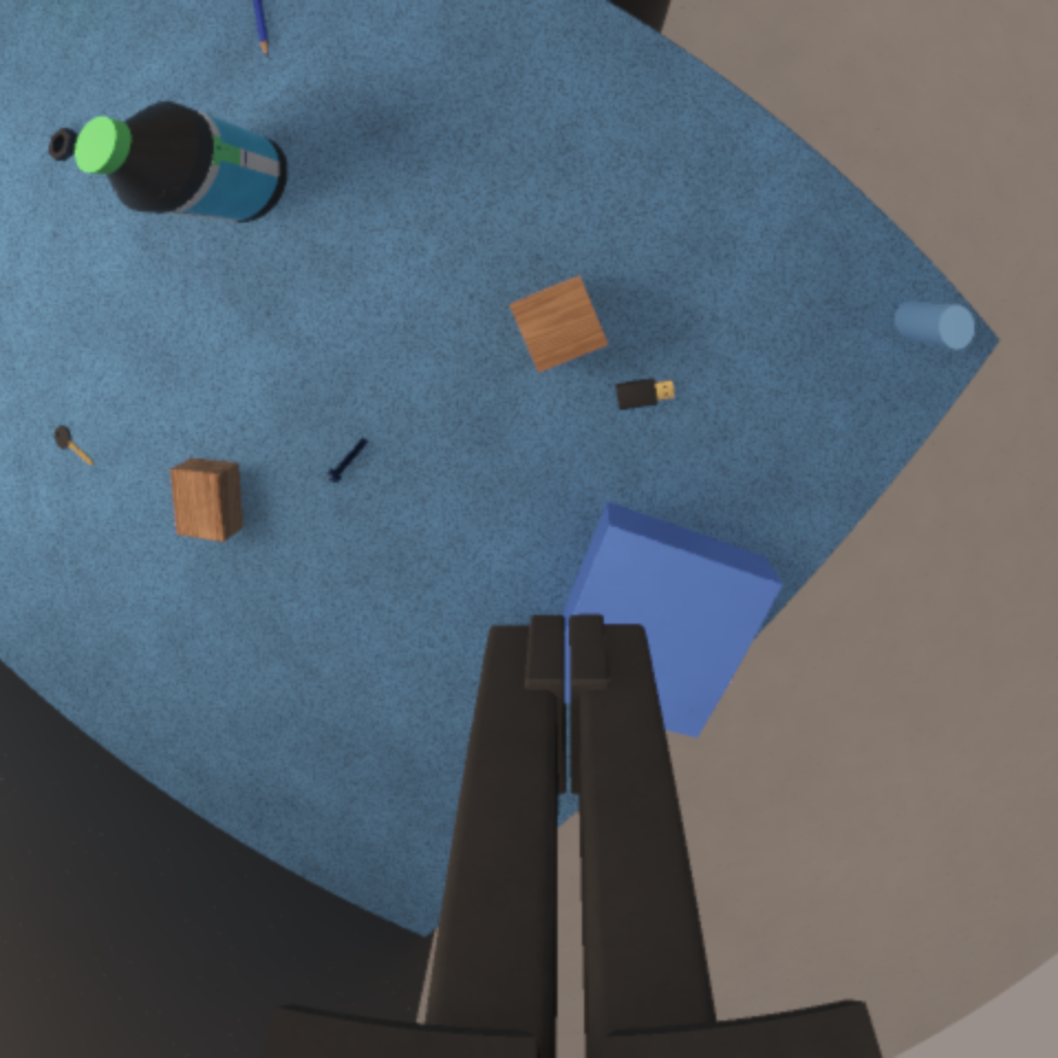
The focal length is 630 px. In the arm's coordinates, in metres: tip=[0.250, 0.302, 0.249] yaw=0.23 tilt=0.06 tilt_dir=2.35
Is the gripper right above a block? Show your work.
Block: at (558, 325)
Spot straight below the gripper: (581, 382)
Gap right in the picture ≈ -0.014 m
Gap up in the picture ≈ 0.042 m
Picture right, in the arm's axes = (cos(yaw), sin(yaw)) = (cos(0.23), sin(0.23)) = (0.974, 0.228)
Picture up, in the arm's axes = (-sin(yaw), cos(yaw)) = (-0.228, 0.974)
Move = gap right · picture right + gap up · picture up = -0.014 · (0.974, 0.228) + 0.042 · (-0.228, 0.974) = (-0.023, 0.038) m
New position = tip + move = (0.250, 0.302) + (-0.023, 0.038) = (0.227, 0.340) m
Distance to move = √((-0.023)² + 0.038²) = 0.044 m
Lined up (within 0.02 m)? 0.044 ≥ 0.02, so no
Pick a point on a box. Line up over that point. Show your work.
Box: at (677, 605)
Spot straight below the gripper: (581, 382)
Gap right in the picture ≈ 0.067 m
Gap up in the picture ≈ -0.144 m
Picture right, in the arm's axes = (cos(yaw), sin(yaw)) = (cos(0.23), sin(0.23)) = (0.974, 0.228)
Picture up, in the arm's axes = (-sin(yaw), cos(yaw)) = (-0.228, 0.974)
Move = gap right · picture right + gap up · picture up = 0.067 · (0.974, 0.228) + (-0.144) · (-0.228, 0.974) = (0.098, -0.125) m
New position = tip + move = (0.250, 0.302) + (0.098, -0.125) = (0.348, 0.177) m
Distance to move = √(0.098² + (-0.125)²) = 0.159 m
Lined up to begin with (within 0.02 m)? 0.159 ≥ 0.02, so no
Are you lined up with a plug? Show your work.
Plug: at (642, 393)
Spot straight below the gripper: (581, 382)
Gap right in the picture ≈ 0.042 m
Gap up in the picture ≈ -0.006 m
Picture right, in the arm's axes = (cos(yaw), sin(yaw)) = (cos(0.23), sin(0.23)) = (0.974, 0.228)
Picture up, in the arm's axes = (-sin(yaw), cos(yaw)) = (-0.228, 0.974)
Move = gap right · picture right + gap up · picture up = 0.042 · (0.974, 0.228) + (-0.006) · (-0.228, 0.974) = (0.042, 0.004) m
New position = tip + move = (0.250, 0.302) + (0.042, 0.004) = (0.292, 0.306) m
Distance to move = √(0.042² + 0.004²) = 0.042 m
Lined up (within 0.02 m)? 0.042 ≥ 0.02, so no
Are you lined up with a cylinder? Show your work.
Cylinder: at (935, 322)
Spot straight below the gripper: (581, 382)
Gap right in the picture ≈ 0.227 m
Gap up in the picture ≈ 0.059 m
Picture right, in the arm's axes = (cos(yaw), sin(yaw)) = (cos(0.23), sin(0.23)) = (0.974, 0.228)
Picture up, in the arm's axes = (-sin(yaw), cos(yaw)) = (-0.228, 0.974)
Move = gap right · picture right + gap up · picture up = 0.227 · (0.974, 0.228) + 0.059 · (-0.228, 0.974) = (0.208, 0.109) m
New position = tip + move = (0.250, 0.302) + (0.208, 0.109) = (0.458, 0.411) m
Distance to move = √(0.208² + 0.109²) = 0.235 m
Lined up (within 0.02 m)? 0.235 ≥ 0.02, so no
